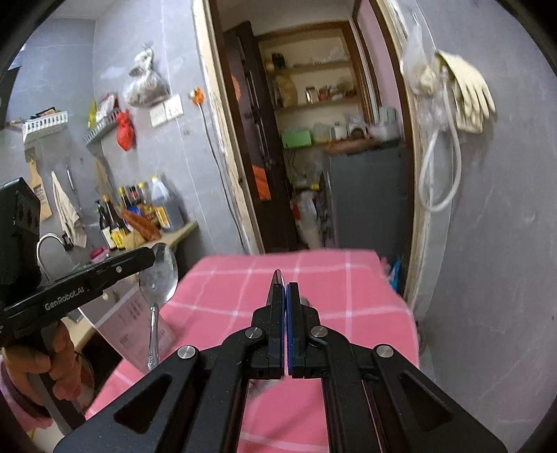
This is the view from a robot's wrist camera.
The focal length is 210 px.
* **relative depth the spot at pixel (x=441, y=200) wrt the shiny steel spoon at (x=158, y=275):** 44.5 cm
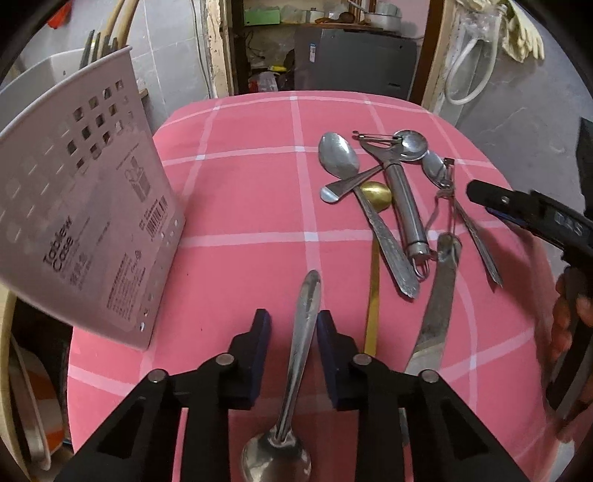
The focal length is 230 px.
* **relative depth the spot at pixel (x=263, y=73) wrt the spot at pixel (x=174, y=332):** 104.4 cm
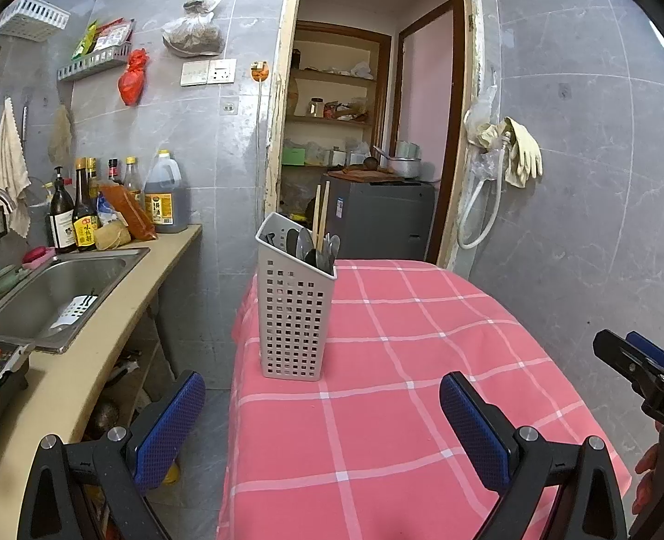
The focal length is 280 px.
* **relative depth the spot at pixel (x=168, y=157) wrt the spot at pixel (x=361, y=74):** -113.3 cm
